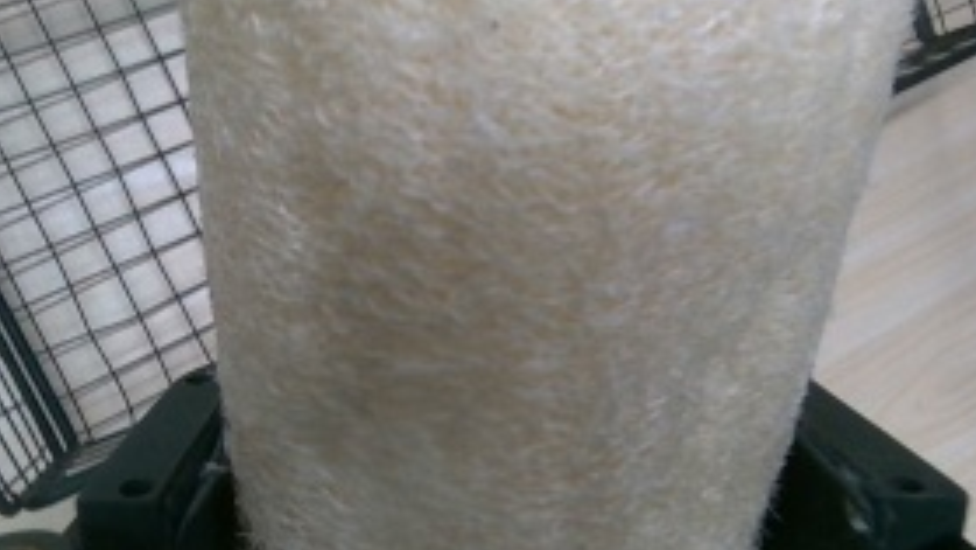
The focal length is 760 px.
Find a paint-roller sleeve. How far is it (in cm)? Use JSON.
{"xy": [512, 341], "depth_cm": 5.1}
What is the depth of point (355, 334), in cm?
5.4
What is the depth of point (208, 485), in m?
0.07
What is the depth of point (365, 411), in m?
0.06
